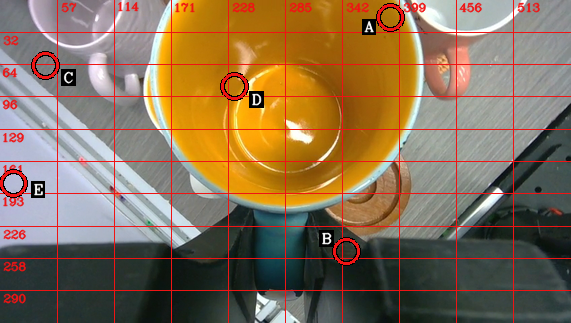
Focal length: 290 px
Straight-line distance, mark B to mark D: 9.0 centimetres.
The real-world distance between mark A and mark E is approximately 42.2 centimetres.
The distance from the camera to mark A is 8.6 centimetres.
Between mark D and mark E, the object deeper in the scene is mark E.
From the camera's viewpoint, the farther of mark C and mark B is mark C.
